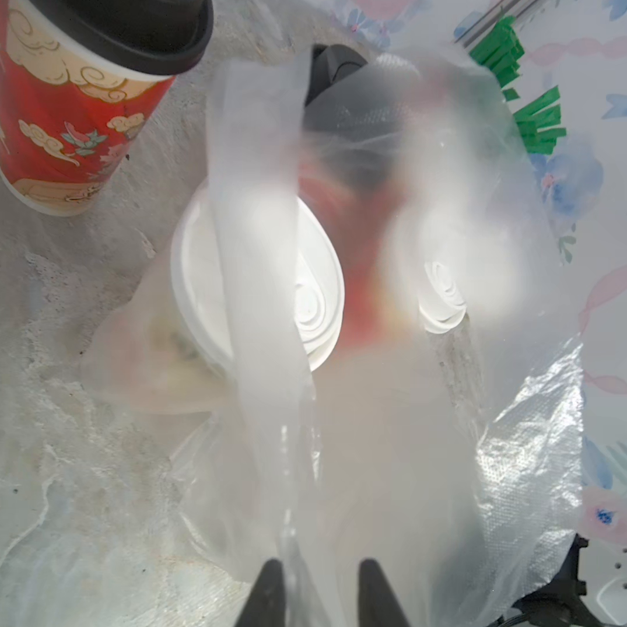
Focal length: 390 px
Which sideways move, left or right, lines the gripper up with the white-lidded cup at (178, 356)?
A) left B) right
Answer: A
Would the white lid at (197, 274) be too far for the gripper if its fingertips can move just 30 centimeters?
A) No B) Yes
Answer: A
